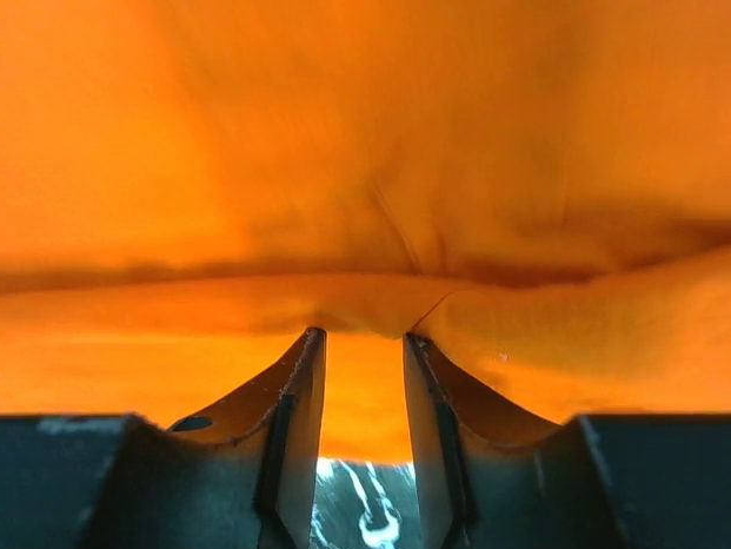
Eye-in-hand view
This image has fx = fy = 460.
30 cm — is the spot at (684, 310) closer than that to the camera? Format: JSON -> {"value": true}
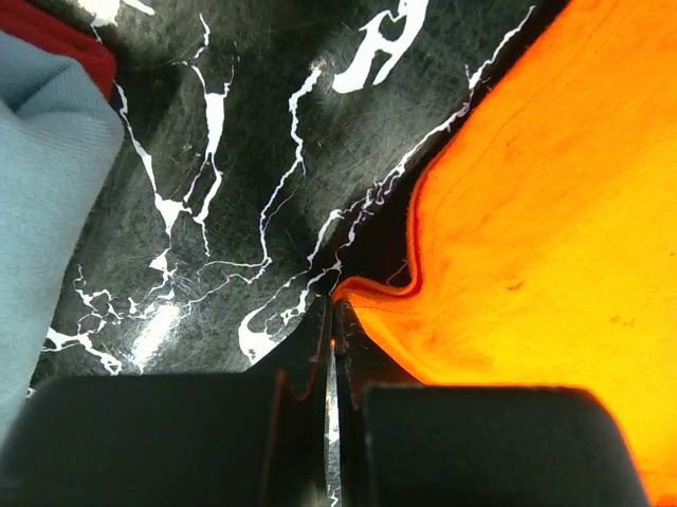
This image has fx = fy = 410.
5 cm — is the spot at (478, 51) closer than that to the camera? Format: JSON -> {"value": false}
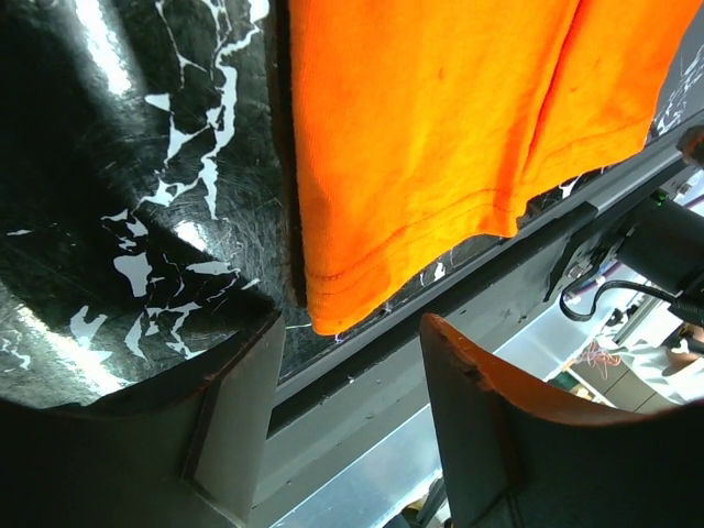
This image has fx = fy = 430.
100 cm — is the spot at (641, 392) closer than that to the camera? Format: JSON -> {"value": false}
